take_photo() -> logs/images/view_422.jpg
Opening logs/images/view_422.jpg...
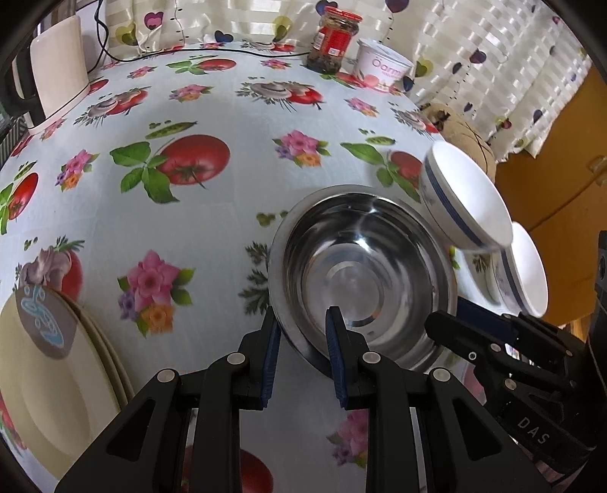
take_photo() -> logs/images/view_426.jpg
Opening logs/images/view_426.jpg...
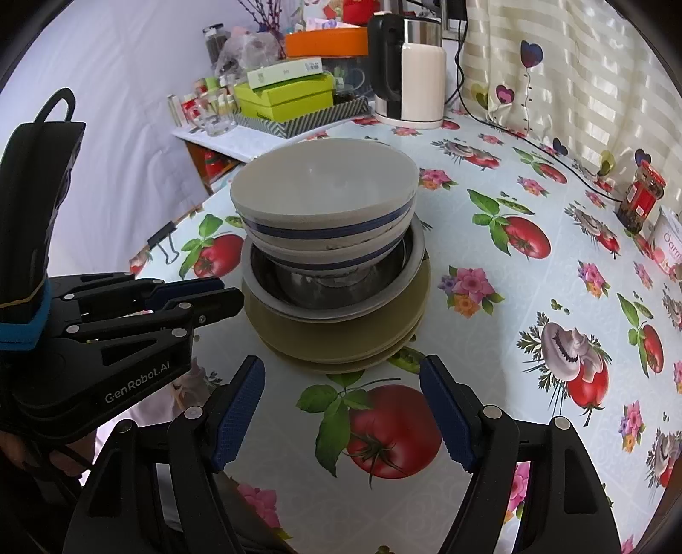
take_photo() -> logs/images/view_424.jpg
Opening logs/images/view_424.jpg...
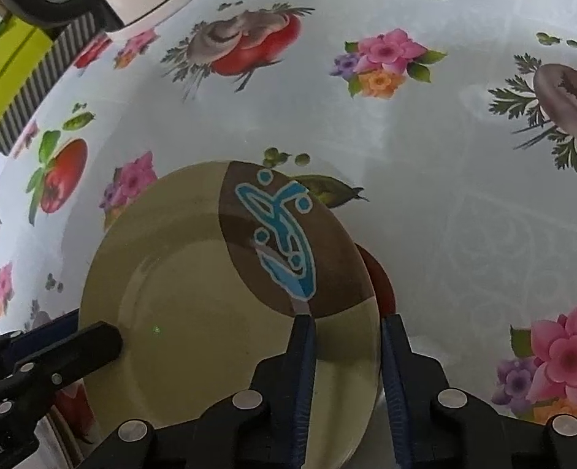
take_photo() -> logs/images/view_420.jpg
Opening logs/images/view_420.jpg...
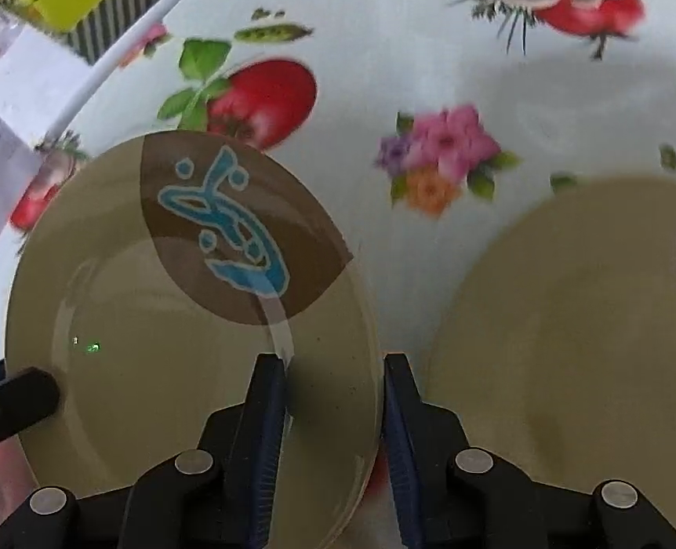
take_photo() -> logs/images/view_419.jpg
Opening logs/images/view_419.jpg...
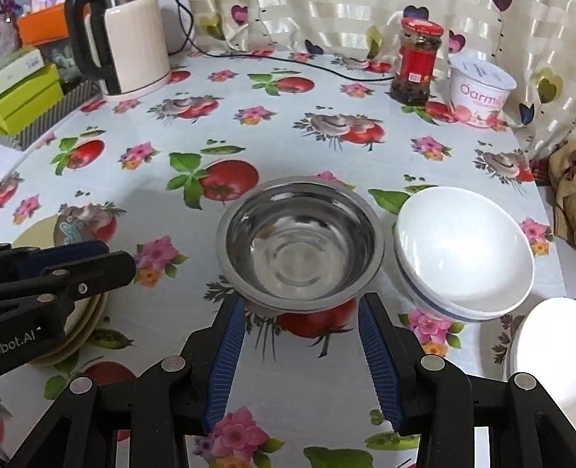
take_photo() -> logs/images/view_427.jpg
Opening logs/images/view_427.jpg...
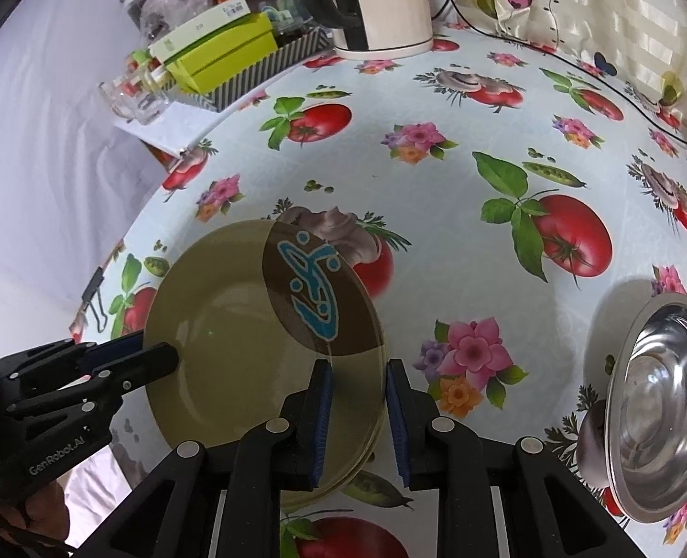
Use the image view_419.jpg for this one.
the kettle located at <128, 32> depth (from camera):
15.9 inches
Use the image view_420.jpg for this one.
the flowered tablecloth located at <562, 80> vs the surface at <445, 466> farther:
the flowered tablecloth located at <562, 80>
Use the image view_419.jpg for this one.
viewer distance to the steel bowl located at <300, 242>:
11.3 inches
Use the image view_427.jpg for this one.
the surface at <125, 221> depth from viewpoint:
34.2 inches
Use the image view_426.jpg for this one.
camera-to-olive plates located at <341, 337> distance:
6.6 inches
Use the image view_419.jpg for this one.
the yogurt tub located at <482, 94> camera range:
14.5 inches
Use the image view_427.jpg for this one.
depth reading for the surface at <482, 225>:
6.8 inches
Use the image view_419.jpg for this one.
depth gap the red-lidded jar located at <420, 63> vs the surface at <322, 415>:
7.7 inches
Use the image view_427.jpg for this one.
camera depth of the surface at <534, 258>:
6.1 inches
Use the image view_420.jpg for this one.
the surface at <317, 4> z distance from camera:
10.1 inches
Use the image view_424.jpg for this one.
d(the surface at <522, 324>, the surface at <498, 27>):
6.4 inches
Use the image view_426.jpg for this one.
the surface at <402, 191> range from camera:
4.6 inches
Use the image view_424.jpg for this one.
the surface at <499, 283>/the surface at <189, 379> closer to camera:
the surface at <499, 283>
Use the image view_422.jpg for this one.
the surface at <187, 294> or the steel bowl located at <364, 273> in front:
the surface at <187, 294>
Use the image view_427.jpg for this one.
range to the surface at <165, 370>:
5.5 inches
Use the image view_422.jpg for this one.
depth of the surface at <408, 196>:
8.8 inches
